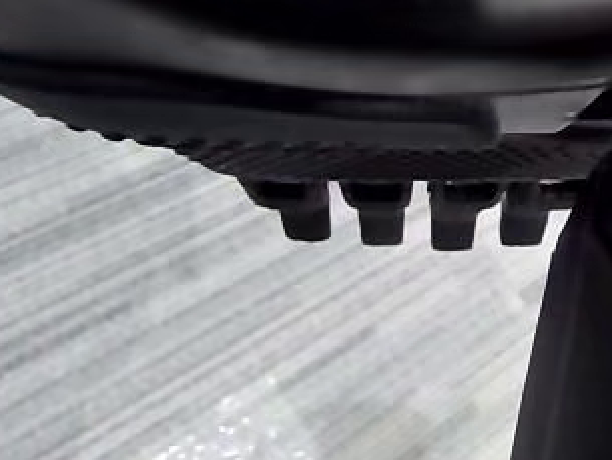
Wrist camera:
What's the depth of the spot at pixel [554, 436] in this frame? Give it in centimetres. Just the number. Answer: 6
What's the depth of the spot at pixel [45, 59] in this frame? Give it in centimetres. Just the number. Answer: 6
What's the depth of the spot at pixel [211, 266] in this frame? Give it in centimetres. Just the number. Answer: 62
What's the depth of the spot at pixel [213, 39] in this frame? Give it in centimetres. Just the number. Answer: 6
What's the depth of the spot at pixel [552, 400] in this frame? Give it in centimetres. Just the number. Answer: 6
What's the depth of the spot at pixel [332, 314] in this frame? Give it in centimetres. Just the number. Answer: 62
